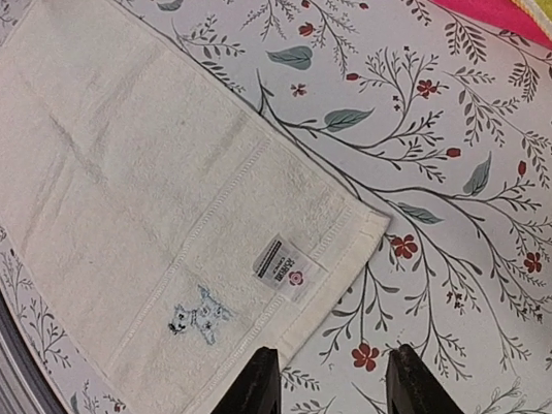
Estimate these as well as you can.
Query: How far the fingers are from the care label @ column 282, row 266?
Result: 12.8 cm.
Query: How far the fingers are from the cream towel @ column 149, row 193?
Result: 19.8 cm.
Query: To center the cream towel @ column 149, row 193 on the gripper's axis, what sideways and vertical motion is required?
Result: Left 13.1 cm, then down 2.0 cm.
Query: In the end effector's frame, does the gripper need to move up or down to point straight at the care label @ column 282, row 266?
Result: Down.
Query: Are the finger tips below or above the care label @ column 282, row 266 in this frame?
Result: Below.
